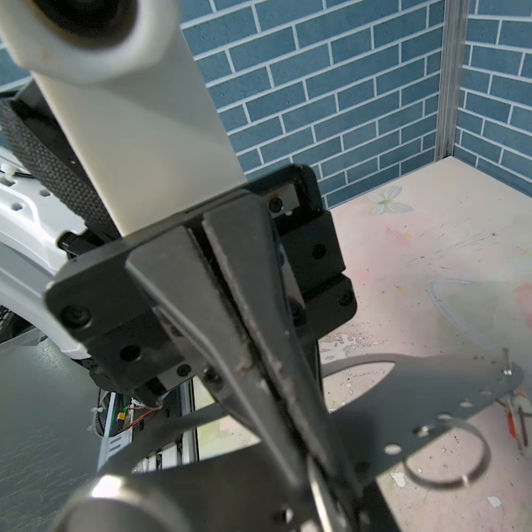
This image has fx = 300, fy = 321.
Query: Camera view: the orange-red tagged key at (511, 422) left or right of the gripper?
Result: right
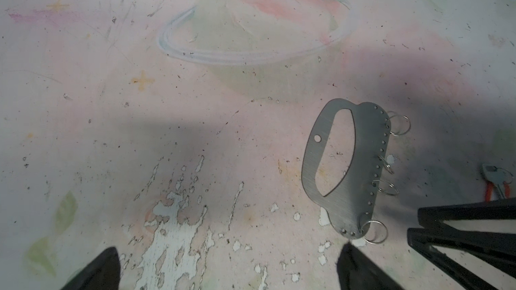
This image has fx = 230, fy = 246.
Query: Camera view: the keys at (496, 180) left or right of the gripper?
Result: right
